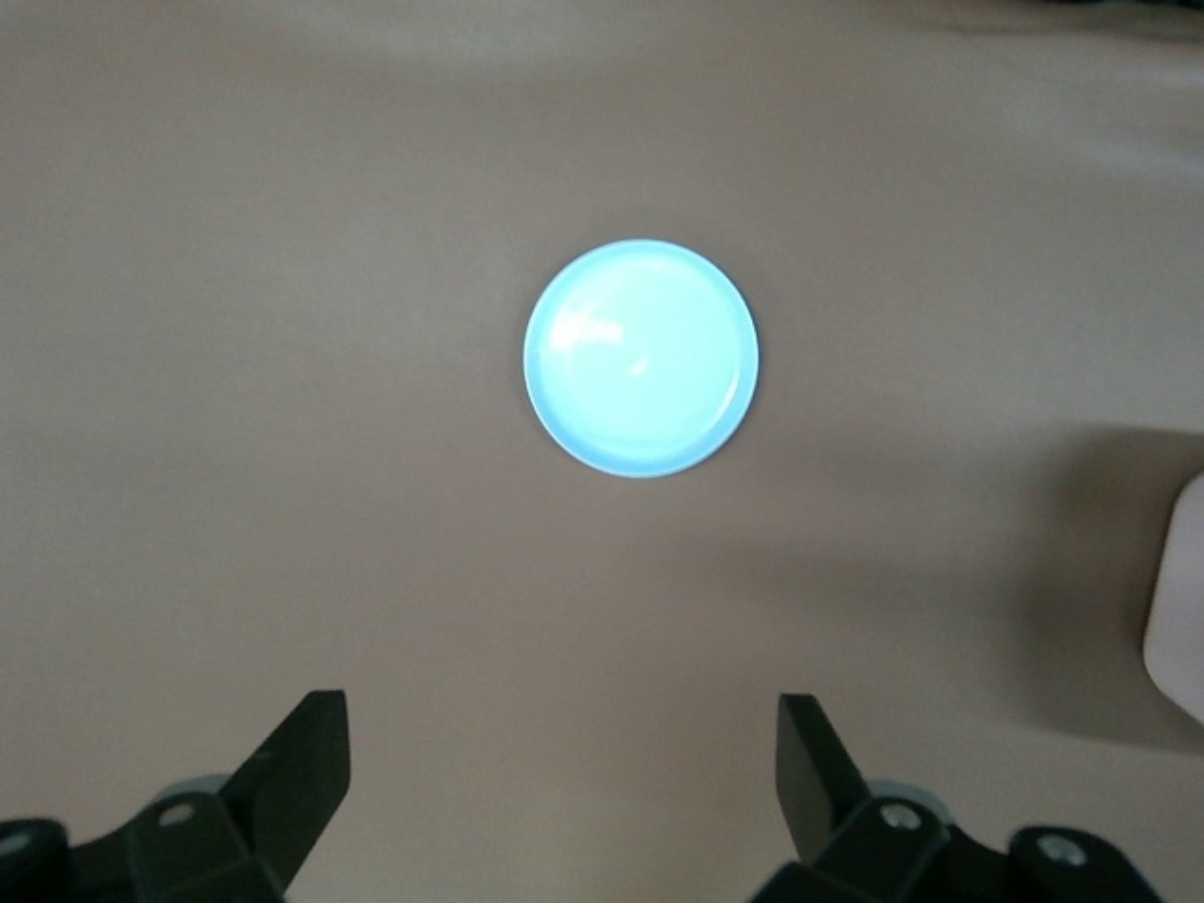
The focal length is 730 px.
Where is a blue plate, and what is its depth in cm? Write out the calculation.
Location: (642, 358)
Opposite edges: (522, 358), (759, 358)
Size in pixels = 759 - 522 = 237 px
True size: about 18.9 cm
Distance from the camera = focal length * true size / size in pixels = 730 * 18.9 / 237 = 58.2 cm
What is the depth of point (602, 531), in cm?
61.7
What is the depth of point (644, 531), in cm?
61.3
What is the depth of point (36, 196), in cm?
63.1
